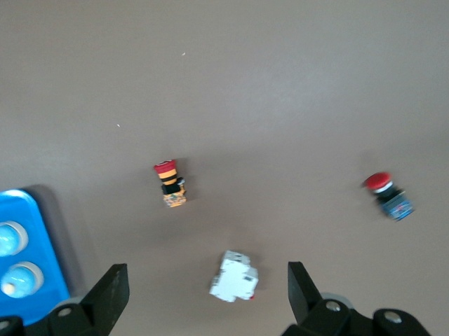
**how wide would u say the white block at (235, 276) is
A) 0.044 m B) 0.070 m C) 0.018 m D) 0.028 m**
B

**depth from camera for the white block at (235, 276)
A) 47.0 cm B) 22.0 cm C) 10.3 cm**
A

